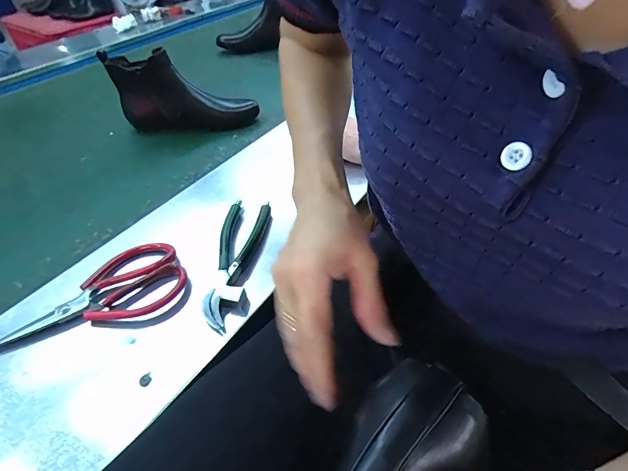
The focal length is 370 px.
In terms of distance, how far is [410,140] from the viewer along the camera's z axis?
18.7 centimetres

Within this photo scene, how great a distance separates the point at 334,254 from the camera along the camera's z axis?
256 mm

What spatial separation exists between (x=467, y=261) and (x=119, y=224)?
0.495 m

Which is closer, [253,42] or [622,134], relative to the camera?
[622,134]

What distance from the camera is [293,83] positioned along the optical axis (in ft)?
1.145

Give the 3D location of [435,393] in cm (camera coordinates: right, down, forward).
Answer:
(6.4, 8.3, 19.6)

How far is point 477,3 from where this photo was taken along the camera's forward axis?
0.456 feet

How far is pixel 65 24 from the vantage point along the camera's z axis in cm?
185.9

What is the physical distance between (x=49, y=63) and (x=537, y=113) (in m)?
1.299

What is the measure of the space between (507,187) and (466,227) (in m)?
0.032

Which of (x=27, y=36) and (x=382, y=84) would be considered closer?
(x=382, y=84)

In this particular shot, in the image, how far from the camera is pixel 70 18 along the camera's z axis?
1892 mm

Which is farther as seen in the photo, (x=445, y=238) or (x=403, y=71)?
(x=445, y=238)

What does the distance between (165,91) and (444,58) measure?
0.657 metres

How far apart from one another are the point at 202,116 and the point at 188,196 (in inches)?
10.47

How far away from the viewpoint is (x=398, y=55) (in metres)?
0.182

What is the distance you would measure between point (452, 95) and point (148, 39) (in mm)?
1335

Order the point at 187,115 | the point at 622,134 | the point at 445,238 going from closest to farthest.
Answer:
the point at 622,134 < the point at 445,238 < the point at 187,115

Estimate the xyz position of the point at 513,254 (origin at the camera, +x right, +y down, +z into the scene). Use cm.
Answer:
(9.8, 0.9, 18.3)

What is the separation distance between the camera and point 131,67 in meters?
0.678

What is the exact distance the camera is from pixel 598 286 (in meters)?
0.162

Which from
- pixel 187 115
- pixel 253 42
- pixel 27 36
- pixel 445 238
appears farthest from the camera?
pixel 27 36

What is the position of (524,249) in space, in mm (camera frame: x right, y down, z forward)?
(99, 6, 175)
